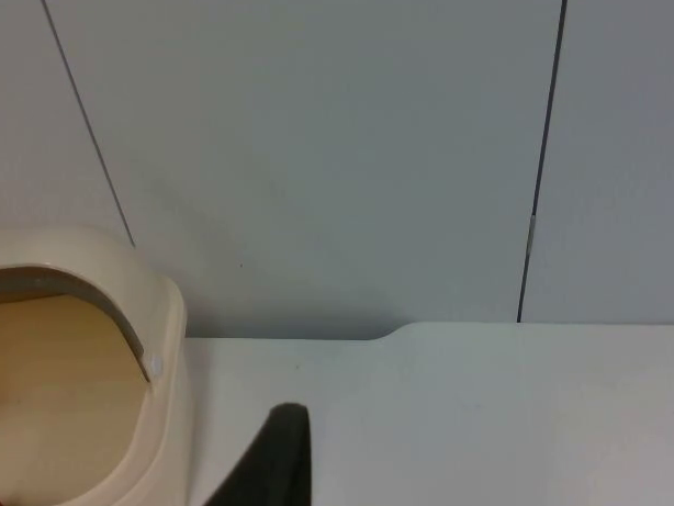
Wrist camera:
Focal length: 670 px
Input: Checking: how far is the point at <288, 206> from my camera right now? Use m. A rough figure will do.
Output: 0.63 meters.
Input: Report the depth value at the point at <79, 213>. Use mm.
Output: Depth: 674 millimeters.
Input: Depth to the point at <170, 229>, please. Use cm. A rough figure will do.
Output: Estimated at 67 centimeters.
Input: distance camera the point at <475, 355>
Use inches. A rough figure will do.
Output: The depth is 27 inches.
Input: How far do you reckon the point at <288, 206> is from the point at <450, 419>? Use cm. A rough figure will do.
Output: Close to 25 centimeters.
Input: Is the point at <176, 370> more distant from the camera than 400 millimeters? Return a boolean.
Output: true
